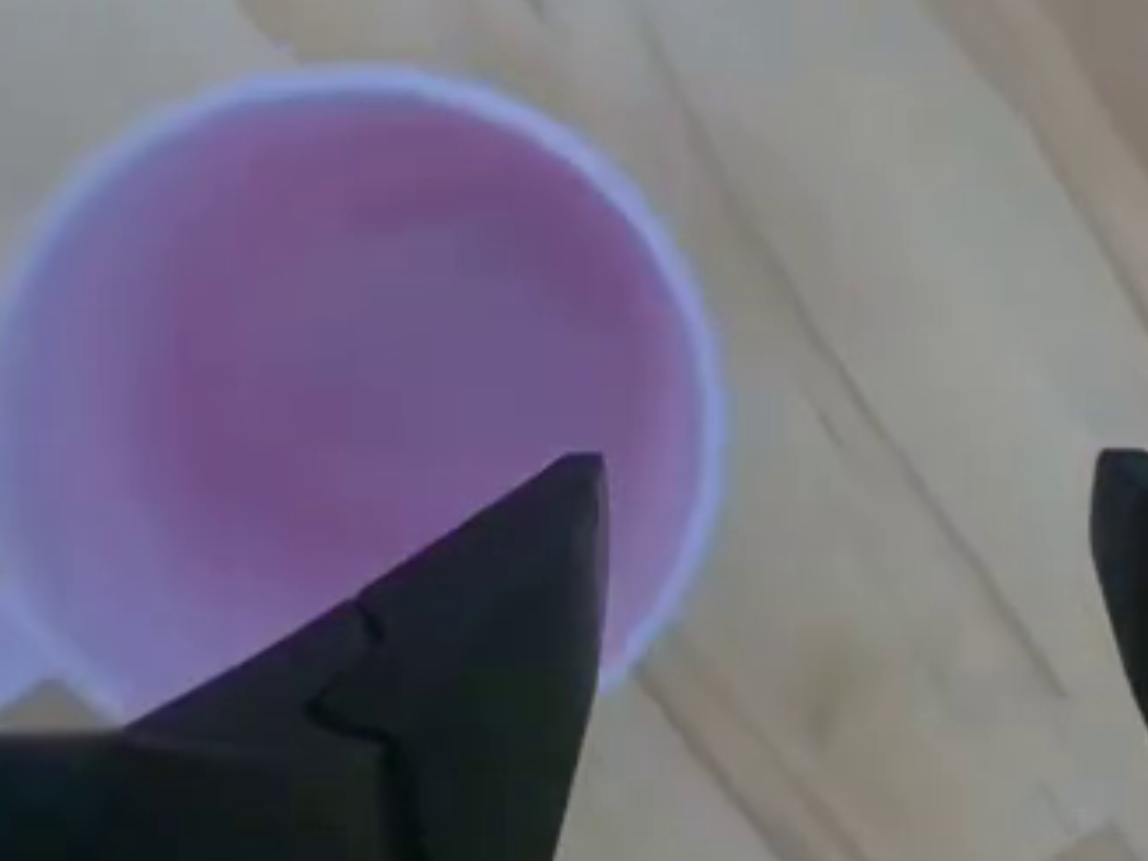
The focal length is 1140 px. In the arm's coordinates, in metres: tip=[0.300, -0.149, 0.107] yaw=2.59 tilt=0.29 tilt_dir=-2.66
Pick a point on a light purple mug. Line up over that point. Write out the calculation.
Light purple mug: pixel (344, 306)
Going straight down, the gripper lands at: (702, 318)
Gap right in the picture ≈ -0.069 m
Gap up in the picture ≈ 0.005 m
Picture right, in the arm's axes = (cos(yaw), sin(yaw)) = (cos(2.59), sin(2.59)) = (-0.852, 0.524)
Picture up, in the arm's axes = (-sin(yaw), cos(yaw)) = (-0.524, -0.852)
Move = gap right * picture right + gap up * picture up = -0.069 * (-0.852, 0.524) + 0.005 * (-0.524, -0.852) = (0.056, -0.040) m
New position = tip + move = (0.300, -0.149) + (0.056, -0.040) = (0.356, -0.189) m
Distance to move = sqrt(0.056^2 + (-0.040)^2) = 0.069 m
Already lined up (within 0.02 m)? 0.069 >= 0.02, so no
